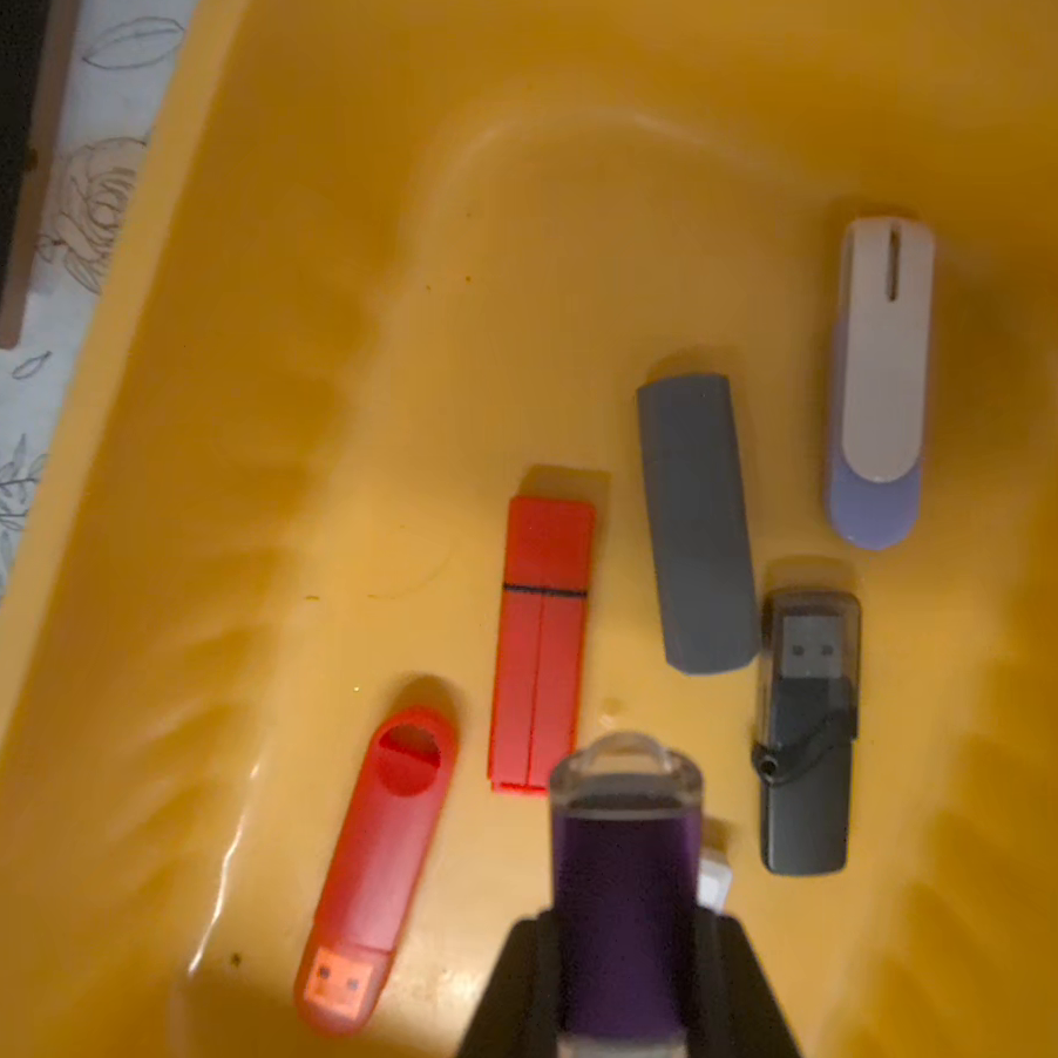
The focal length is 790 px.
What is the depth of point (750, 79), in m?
0.14
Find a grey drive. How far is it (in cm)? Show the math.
Position in the image: (697, 528)
Edges: (650, 530), (746, 519)
Apparent size = √((746 - 650)² + (530 - 519)²) = 97 px
Real size ≈ 1.9 cm
Distance from the camera = focal length × real size / apparent size = 790 × 1.9 / 97 = 15.5 cm
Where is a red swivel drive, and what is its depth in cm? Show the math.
Position in the image: (373, 881)
Edges: (325, 1029), (427, 707)
Apparent size = √((427 - 325)² + (1029 - 707)²) = 338 px
Real size ≈ 6.7 cm
Distance from the camera = focal length × real size / apparent size = 790 × 6.7 / 338 = 15.7 cm
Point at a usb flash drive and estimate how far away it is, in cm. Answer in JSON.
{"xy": [625, 881], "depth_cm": 8.6}
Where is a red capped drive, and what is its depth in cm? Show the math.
Position in the image: (541, 648)
Edges: (527, 793), (554, 495)
Apparent size = √((554 - 527)² + (793 - 495)²) = 299 px
Real size ≈ 5.6 cm
Distance from the camera = focal length × real size / apparent size = 790 × 5.6 / 299 = 14.8 cm
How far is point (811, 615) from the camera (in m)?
0.16
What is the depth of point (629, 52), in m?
0.14
